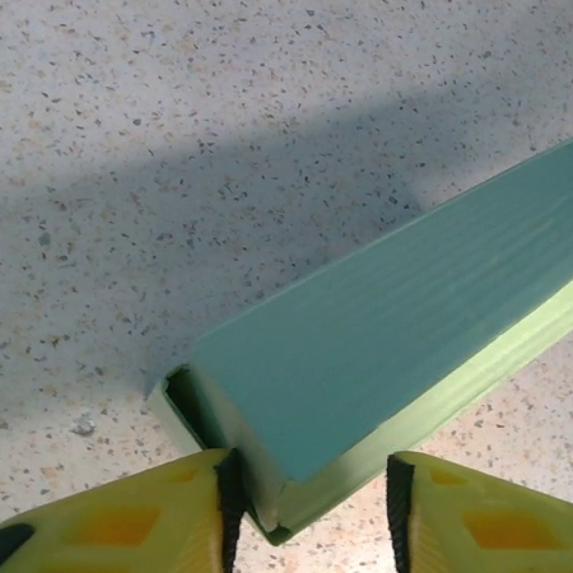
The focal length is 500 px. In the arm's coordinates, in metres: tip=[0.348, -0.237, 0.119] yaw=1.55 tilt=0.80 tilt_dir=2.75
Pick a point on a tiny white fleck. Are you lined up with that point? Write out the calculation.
Tiny white fleck: at (85, 425)
Where the gripper would land, going straight down: (214, 450)
Offset right in the picture ≈ -0.047 m
Offset up in the picture ≈ 0.008 m
Picture right, in the arm's axes = (cos(yaw), sin(yaw)) = (cos(1.55), sin(1.55)) = (0.021, 1.000)
Picture up, in the arm's axes = (-sin(yaw), cos(yaw)) = (-1.000, 0.021)
Move = offset right · picture right + offset up · picture up = -0.047 · (0.021, 1.000) + 0.008 · (-1.000, 0.021) = (-0.009, -0.047) m
Target = tip + move = (0.348, -0.237) + (-0.009, -0.047) = (0.339, -0.284) m
Distance to move = √((-0.009)² + (-0.047)²) = 0.048 m
Lined up (within 0.02 m)? 0.048 ≥ 0.02, so no
